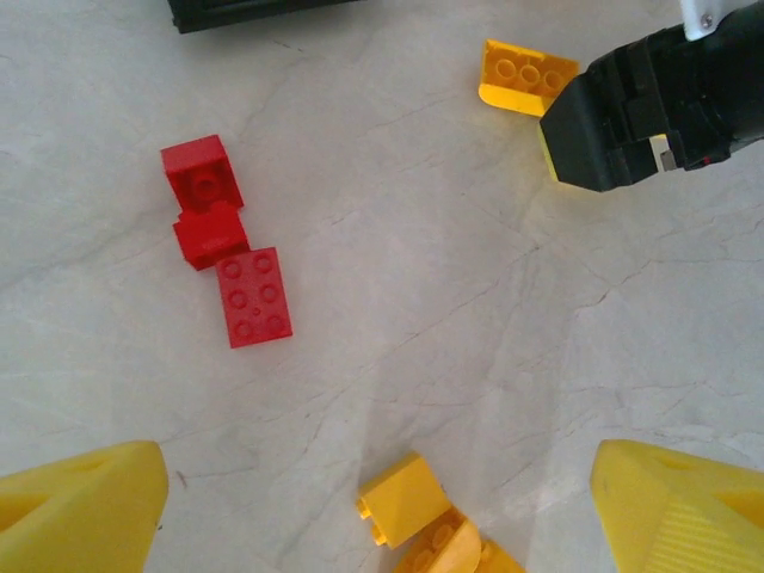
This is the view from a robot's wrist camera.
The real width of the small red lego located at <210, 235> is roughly 0.031 m.
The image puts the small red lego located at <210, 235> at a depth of 0.229 m.
